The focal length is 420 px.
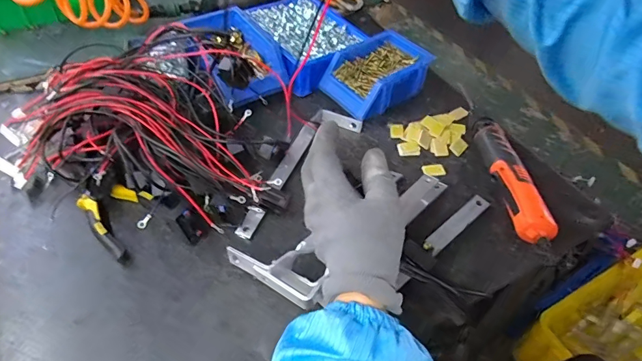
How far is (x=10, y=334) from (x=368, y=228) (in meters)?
0.380

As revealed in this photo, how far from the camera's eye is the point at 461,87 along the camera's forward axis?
2083 mm

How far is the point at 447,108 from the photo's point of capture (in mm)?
693

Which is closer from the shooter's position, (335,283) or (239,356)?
(335,283)

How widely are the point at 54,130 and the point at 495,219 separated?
1.864 feet

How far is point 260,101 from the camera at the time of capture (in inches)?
26.11

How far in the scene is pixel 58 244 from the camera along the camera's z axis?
0.491m

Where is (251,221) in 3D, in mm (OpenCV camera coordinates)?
(-87, 51, 526)

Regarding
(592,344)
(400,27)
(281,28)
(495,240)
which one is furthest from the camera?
(400,27)

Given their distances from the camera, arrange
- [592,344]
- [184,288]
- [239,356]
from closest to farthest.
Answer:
[239,356], [184,288], [592,344]

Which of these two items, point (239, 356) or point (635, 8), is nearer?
point (635, 8)

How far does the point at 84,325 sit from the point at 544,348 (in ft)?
3.590

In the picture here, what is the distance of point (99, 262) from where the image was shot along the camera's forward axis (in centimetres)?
48.0

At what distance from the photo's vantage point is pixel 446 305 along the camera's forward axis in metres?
0.460

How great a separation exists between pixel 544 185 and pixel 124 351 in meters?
0.544

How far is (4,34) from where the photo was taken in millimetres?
764

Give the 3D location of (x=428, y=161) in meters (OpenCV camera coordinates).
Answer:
(0.156, -0.028, 0.612)

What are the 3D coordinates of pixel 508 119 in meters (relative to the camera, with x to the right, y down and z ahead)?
(0.864, -0.281, 1.955)

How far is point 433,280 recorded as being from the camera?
1.463 feet

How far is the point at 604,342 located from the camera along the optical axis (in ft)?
3.932

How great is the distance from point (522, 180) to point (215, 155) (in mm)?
395

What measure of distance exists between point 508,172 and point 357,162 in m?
0.199

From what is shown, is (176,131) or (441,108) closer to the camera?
(176,131)
